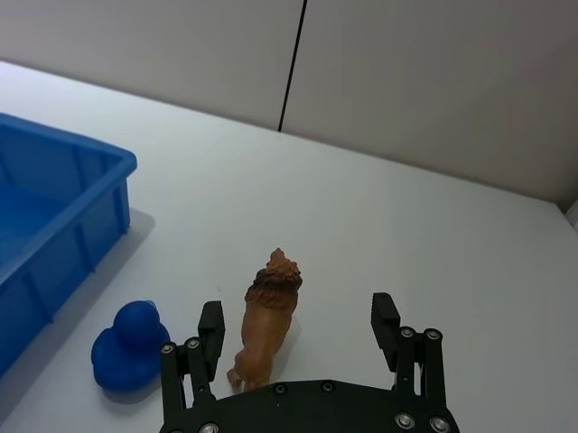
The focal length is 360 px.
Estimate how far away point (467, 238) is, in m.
0.416
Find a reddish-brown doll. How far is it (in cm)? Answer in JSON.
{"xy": [266, 317], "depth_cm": 22.2}
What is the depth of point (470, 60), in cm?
42.4
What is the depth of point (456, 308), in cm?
33.0
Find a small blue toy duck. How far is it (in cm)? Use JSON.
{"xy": [129, 345], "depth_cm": 21.3}
